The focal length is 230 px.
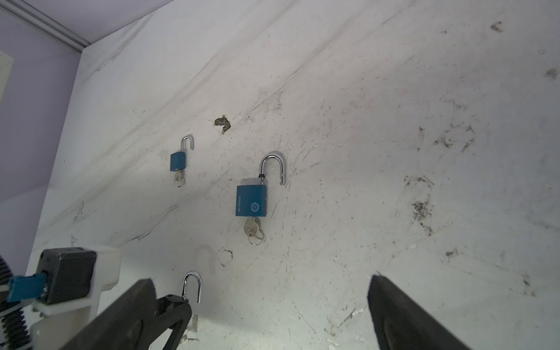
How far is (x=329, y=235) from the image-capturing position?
0.241 meters

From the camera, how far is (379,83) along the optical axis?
0.807 feet

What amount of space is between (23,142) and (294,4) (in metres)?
0.683

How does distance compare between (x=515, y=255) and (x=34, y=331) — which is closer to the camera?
(x=34, y=331)

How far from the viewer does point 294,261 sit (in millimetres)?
250

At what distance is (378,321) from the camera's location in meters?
0.096

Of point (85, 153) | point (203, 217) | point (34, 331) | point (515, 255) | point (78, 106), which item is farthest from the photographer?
point (78, 106)

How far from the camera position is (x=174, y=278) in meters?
0.307

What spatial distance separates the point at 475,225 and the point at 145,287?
0.237m

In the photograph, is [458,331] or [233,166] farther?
[233,166]

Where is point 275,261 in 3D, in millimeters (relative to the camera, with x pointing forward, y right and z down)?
(258, -7, 89)

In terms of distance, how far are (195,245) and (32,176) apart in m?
0.542

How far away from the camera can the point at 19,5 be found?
0.460 metres

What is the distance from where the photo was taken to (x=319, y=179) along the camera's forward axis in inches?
9.99

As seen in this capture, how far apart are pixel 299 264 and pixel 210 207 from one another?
13.7cm

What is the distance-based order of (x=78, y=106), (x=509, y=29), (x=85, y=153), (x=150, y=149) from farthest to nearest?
(x=78, y=106) > (x=85, y=153) > (x=150, y=149) > (x=509, y=29)

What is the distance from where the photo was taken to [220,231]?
29.1cm

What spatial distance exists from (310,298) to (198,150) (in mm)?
232

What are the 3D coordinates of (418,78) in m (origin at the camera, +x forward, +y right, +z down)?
(0.232, 0.135, -0.090)

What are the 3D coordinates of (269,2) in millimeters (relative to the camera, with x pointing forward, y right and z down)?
(325, -17, -242)

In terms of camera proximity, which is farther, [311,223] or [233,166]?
[233,166]

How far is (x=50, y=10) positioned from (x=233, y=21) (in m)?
0.534

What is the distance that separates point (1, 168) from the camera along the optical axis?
457mm
